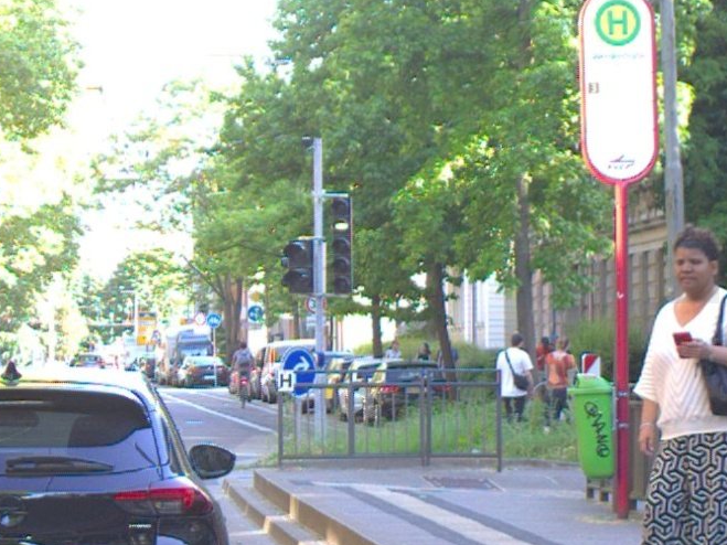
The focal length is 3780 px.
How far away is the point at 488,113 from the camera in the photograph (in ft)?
214

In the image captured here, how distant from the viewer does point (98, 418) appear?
46.7 ft

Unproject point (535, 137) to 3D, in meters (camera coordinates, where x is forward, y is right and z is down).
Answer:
(73.88, 3.33, -2.59)

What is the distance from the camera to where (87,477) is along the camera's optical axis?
1400cm

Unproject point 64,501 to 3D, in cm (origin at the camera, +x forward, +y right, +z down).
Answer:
(1383, -110, 84)

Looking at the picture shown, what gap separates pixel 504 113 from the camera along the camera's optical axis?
64.9 metres

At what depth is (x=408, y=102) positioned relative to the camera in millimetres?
63942

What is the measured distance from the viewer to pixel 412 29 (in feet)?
212

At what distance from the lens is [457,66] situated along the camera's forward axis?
2570 inches

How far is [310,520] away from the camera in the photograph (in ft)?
98.9

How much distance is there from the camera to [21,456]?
14005 mm
